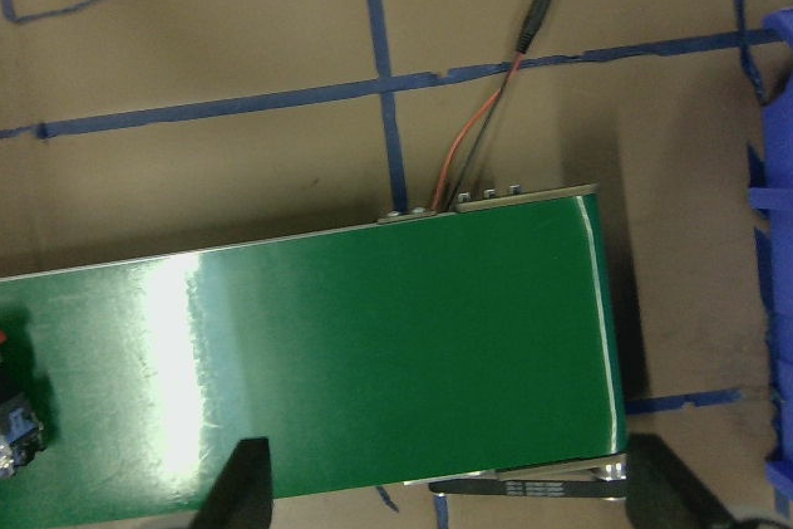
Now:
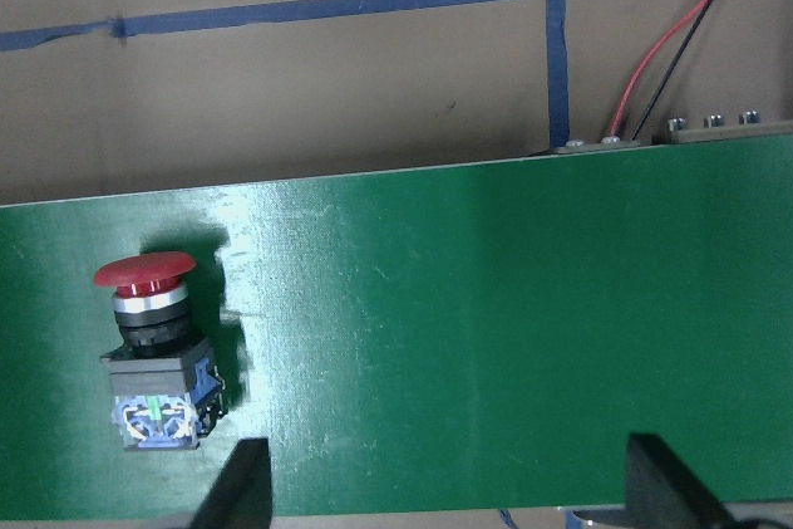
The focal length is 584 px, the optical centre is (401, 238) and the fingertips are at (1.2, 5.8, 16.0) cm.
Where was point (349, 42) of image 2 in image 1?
[230, 135]
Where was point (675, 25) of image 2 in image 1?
[477, 113]
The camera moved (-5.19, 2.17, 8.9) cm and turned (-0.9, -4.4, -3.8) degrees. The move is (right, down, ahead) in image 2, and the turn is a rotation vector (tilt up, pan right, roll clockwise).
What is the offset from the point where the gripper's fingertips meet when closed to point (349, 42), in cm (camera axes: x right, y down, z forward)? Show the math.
Same point in image 1: (230, 135)
Lens distortion: small
With the camera's turn undone = (230, 135) rotated by (0.9, 4.4, 3.8) degrees = (285, 118)
Parallax in y = 118 - 42 = 76 px
Pixels from centre = 118 - 238 = -120 px
Depth = (focal length * move down - pixels from centre * move ahead) / parallax = (584 * 2.17 - (-120) * 8.9) / 76 = (1267.28 - (-1068)) / 76 = 2335.28 / 76 = 30.7 cm
Right of the camera = (x - centre x) * depth / focal length = (349 - 401) * 30.7 / 584 = -2.7 cm
Down from the camera = (y - centre y) * depth / focal length = (42 - 238) * 30.7 / 584 = -10.3 cm
From the fingertips = (right, down, depth) - fingertips = (-2.7, -10.3, 30.7) - (1.2, 5.8, 16.0) = (-3.9, -16.1, 14.7) cm
Between the fingers? no
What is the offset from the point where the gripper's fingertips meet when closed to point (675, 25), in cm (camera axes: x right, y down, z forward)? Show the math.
Same point in image 1: (477, 113)
Lens distortion: small
With the camera's turn undone = (477, 113) rotated by (0.9, 4.4, 3.8) degrees = (532, 109)
Parallax in x = 532 - 675 = -143 px
Pixels from centre = 532 - 401 = 131 px
Depth = (focal length * move right - pixels from centre * move ahead) / parallax = (584 * (-5.19) - 131 * 8.9) / (-143) = (-3030.96 - 1165.9) / (-143) = -4196.86 / (-143) = 29.3 cm
Right of the camera = (x - centre x) * depth / focal length = (675 - 401) * 29.3 / 584 = 13.7 cm
Down from the camera = (y - centre y) * depth / focal length = (25 - 238) * 29.3 / 584 = -10.7 cm
From the fingertips = (right, down, depth) - fingertips = (13.7, -10.7, 29.3) - (1.2, 5.8, 16.0) = (12.5, -16.5, 13.3) cm
Between the fingers? no
